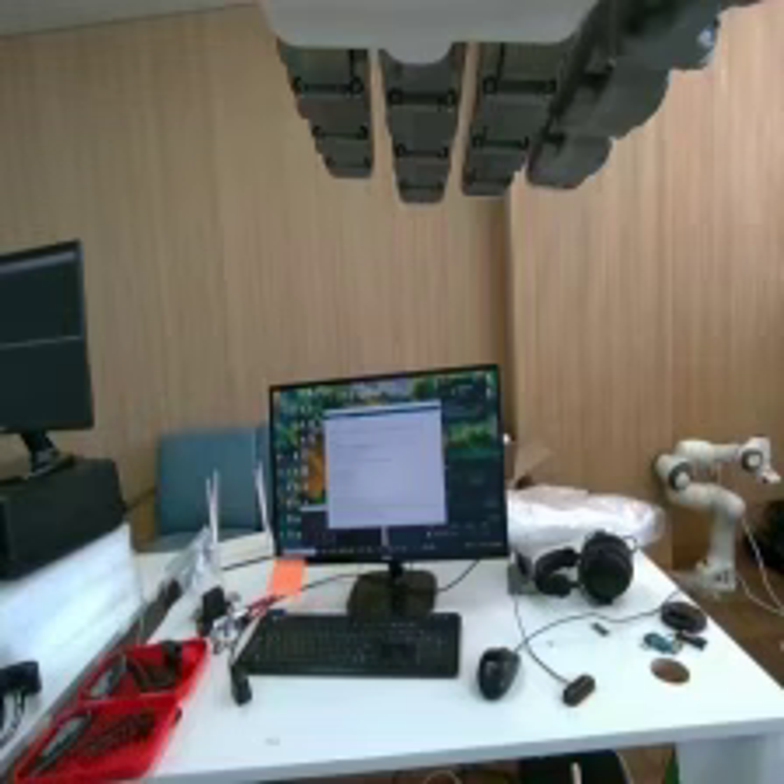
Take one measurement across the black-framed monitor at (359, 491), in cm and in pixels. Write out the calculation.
Actual size ≈ 53.1 cm
Edge pixels: (276, 495), (503, 486)
Size in the image = √((503 − 276)² + (495 − 486)²) = 227 px
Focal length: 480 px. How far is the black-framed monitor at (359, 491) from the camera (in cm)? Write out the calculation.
Distance = focal length × actual size ÷ size in the image = 480 × 53.1 ÷ 227 = 112.3 cm
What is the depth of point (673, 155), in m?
2.631
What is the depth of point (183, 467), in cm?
263.0
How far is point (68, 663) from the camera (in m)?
1.039
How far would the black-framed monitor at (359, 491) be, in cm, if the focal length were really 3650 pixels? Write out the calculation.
Distance = focal length × actual size ÷ size in the image = 3650 × 53.1 ÷ 227 = 853.8 cm
